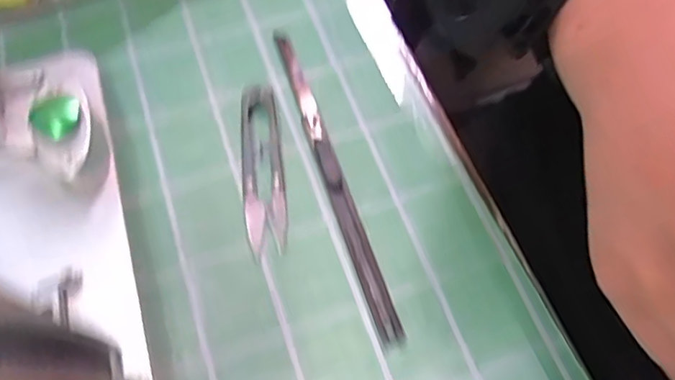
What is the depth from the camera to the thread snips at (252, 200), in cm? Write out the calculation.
Edge pixels: (245, 89), (260, 259)
Real size across the line of sight ≈ 9.3 cm
Size in the image = √((260 - 245)² + (259 - 89)²) = 171 px
Focal length ≈ 560 px
Depth = focal length × real size / size in the image = 560 × 9.3 / 171 = 30.5 cm
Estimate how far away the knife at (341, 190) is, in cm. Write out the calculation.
Edge pixels: (275, 31), (395, 342)
Real size across the line of sight ≈ 18.2 cm
Size in the image = √((395 - 275)² + (342 - 31)²) = 333 px
Depth = focal length × real size / size in the image = 560 × 18.2 / 333 = 30.6 cm
